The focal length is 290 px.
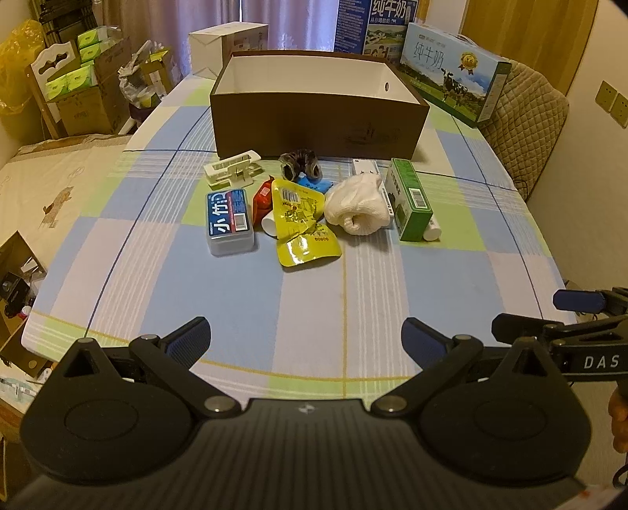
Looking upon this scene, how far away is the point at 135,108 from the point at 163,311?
3.806ft

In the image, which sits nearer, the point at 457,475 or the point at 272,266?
the point at 457,475

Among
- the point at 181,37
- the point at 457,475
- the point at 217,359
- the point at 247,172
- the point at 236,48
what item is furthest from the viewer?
the point at 181,37

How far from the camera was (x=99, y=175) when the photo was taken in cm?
82.0

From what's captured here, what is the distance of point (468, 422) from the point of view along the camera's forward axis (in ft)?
0.156

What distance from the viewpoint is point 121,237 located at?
0.349 meters

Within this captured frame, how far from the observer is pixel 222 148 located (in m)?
0.446

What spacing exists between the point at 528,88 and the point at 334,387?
3.346 ft

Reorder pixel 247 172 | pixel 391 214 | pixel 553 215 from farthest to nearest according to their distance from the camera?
pixel 553 215 > pixel 247 172 > pixel 391 214

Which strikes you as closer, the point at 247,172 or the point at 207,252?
the point at 207,252

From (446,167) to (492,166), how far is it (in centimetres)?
14.3

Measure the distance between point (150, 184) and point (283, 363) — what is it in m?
0.347

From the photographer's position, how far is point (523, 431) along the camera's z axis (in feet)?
0.132

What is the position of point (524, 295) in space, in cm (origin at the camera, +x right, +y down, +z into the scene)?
(31.8, 6.7, 33.8)

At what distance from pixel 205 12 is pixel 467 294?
1805mm

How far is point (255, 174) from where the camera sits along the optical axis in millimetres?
447

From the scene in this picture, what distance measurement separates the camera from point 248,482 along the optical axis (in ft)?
0.123

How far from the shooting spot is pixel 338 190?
0.372 metres

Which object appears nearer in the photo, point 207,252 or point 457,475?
point 457,475

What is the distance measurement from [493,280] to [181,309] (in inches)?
16.03

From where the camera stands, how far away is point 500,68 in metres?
0.486

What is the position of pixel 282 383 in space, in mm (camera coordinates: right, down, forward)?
(-23, 128, 261)

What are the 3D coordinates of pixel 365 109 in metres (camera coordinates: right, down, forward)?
(0.089, -0.214, 0.405)
